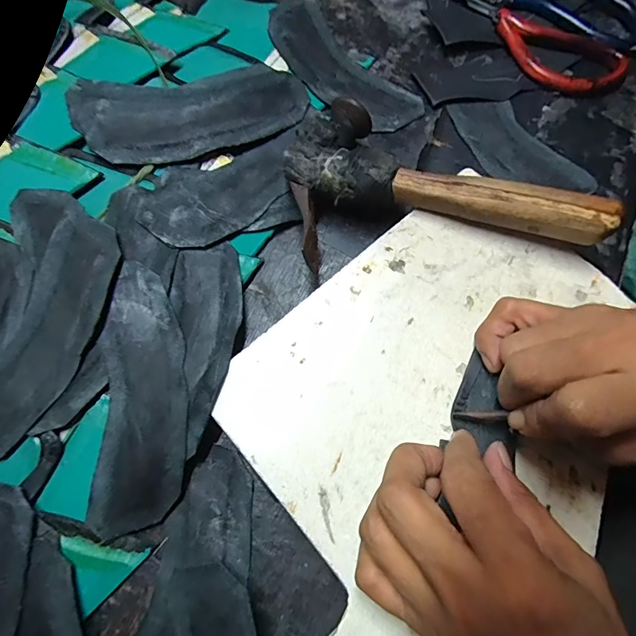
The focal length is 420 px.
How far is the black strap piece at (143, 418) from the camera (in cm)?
23.9
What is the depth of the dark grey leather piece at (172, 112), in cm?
29.1
